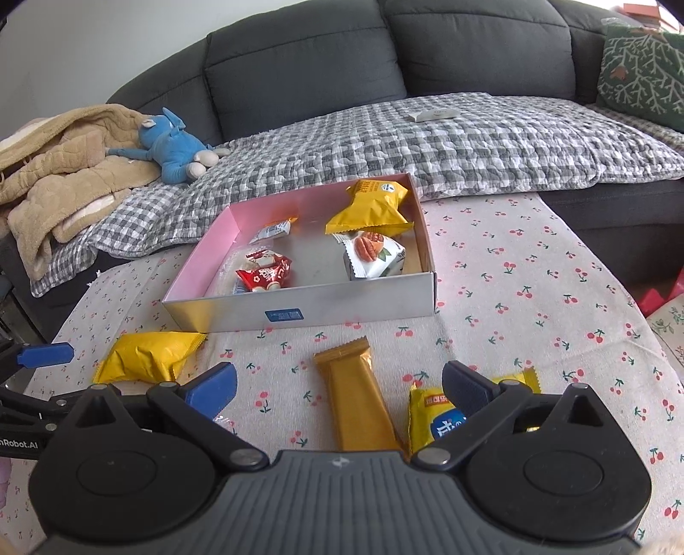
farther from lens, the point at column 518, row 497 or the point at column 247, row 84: The point at column 247, row 84
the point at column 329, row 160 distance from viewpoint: 43.0 centimeters
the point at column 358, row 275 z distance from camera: 22.6 centimeters
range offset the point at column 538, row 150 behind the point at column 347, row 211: 8.3 centimeters
